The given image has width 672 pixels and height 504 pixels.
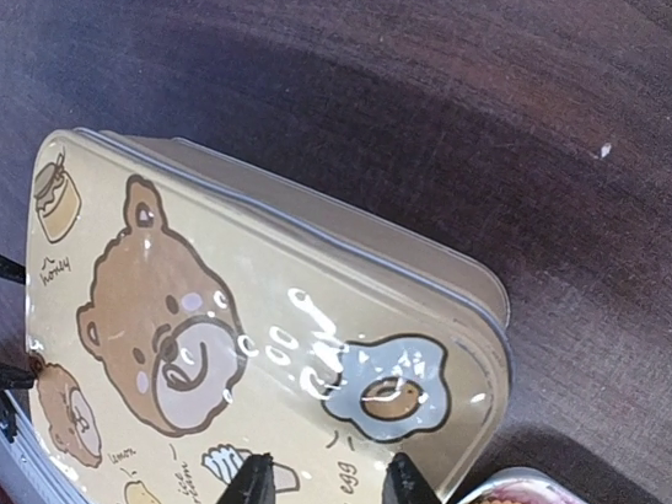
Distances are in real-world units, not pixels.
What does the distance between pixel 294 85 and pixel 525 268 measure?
0.373ft

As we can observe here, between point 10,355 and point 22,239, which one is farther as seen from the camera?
point 10,355

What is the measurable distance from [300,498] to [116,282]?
0.092m

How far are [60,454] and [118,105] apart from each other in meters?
0.196

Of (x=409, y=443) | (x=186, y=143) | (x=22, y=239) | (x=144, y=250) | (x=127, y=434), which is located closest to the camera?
(x=409, y=443)

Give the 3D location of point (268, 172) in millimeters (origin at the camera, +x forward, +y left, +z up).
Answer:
(169, 28, 33)

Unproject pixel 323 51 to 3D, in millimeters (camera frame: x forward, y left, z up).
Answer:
(154, 4, 80)

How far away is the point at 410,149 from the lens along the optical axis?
146 mm

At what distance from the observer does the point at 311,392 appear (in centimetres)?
10.5

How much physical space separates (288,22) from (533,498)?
0.732 ft

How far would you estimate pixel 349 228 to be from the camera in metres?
0.119

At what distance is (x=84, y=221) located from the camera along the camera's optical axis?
5.09 inches

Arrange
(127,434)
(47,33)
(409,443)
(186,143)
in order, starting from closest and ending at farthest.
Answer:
(409,443) → (127,434) → (186,143) → (47,33)

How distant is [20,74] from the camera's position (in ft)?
0.846

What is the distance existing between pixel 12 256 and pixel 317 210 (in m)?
0.321

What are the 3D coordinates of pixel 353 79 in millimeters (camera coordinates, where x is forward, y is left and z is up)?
(151, -7, 66)

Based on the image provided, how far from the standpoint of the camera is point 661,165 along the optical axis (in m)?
0.110

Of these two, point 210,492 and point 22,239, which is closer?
point 210,492

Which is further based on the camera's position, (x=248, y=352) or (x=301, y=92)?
(x=301, y=92)

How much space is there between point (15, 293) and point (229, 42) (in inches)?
11.77

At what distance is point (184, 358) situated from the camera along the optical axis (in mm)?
121

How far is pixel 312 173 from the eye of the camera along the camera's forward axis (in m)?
0.163

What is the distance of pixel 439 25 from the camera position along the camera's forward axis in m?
0.135
